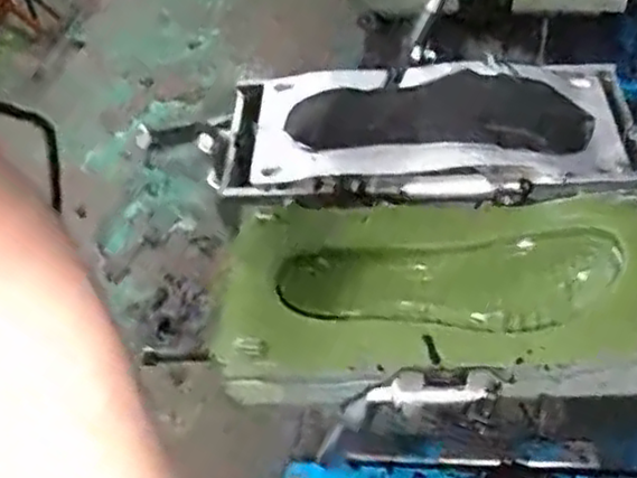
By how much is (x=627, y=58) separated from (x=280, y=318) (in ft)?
2.18

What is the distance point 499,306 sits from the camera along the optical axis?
2.227 feet

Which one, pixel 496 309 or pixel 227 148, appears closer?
pixel 496 309

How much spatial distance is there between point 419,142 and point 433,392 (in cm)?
28.6

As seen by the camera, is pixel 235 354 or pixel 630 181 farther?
pixel 630 181

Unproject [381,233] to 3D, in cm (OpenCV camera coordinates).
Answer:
(5.7, -0.5, 72.2)

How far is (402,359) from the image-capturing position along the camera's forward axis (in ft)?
2.06

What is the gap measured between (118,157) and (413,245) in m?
0.28

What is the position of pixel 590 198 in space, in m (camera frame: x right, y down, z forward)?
(0.246, -0.036, 0.708)

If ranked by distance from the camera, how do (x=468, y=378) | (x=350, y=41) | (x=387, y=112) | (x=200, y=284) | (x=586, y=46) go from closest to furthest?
(x=468, y=378)
(x=200, y=284)
(x=387, y=112)
(x=586, y=46)
(x=350, y=41)

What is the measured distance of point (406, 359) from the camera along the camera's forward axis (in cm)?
62.6

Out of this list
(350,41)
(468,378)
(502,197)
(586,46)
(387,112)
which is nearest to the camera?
(468,378)

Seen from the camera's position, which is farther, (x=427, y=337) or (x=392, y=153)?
(x=392, y=153)

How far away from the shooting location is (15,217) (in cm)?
30.3

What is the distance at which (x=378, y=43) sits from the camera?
126.3 cm

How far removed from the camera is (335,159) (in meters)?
0.80

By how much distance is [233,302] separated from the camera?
0.66m

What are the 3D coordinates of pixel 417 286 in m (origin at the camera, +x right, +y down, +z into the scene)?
(0.087, 0.042, 0.704)

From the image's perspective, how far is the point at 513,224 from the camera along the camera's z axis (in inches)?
28.15

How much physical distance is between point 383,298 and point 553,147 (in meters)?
0.23

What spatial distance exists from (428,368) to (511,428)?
0.17 meters

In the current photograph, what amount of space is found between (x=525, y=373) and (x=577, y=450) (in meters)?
0.15

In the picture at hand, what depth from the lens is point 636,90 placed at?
3.459 ft
